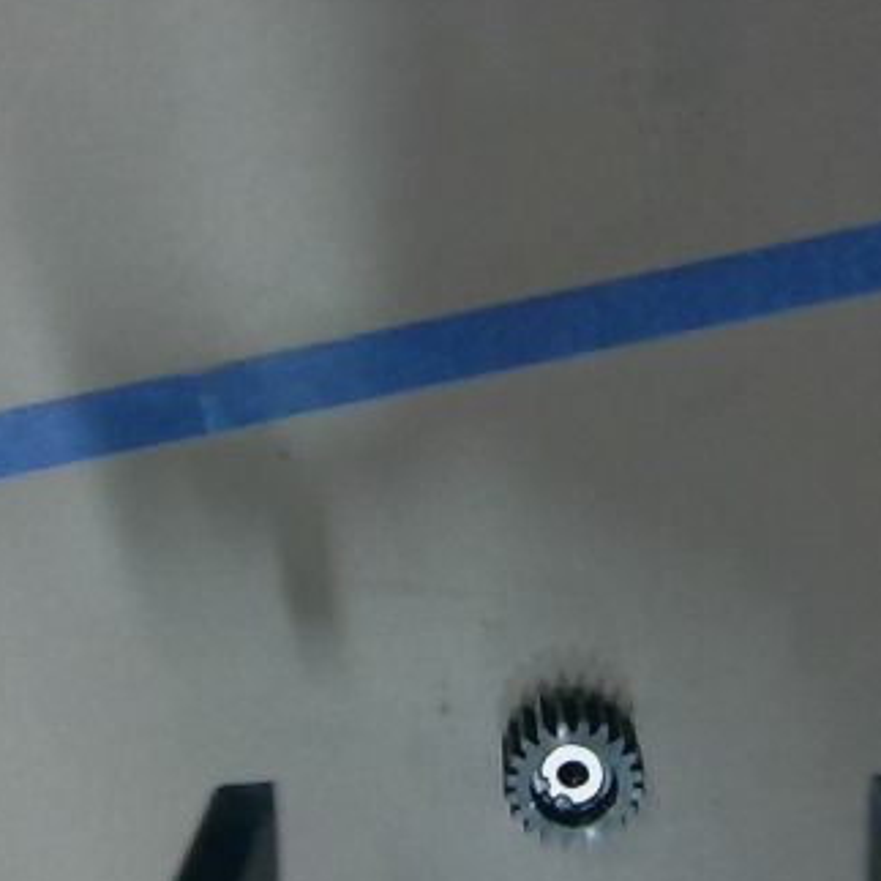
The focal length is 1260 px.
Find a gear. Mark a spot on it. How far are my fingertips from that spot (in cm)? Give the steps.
Where the fingertips would meet: at (569, 832), depth ≈ 16.0 cm
Gear: at (568, 754), depth ≈ 19.4 cm
Ahead = object depth - fingertip depth = 19.4 - 16.0 = 3.4 cm
Right of the fingertips ≈ 0.3 cm
Down from the fingertips ≈ 0.0 cm
Distance = sqrt(ahead^2 + right^2 + down^2) = sqrt(3.4^2 + 0.3^2 + 0.0^2) = 3.4 cm
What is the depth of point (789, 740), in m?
0.202
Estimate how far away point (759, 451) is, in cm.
19.1
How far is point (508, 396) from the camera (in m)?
0.189
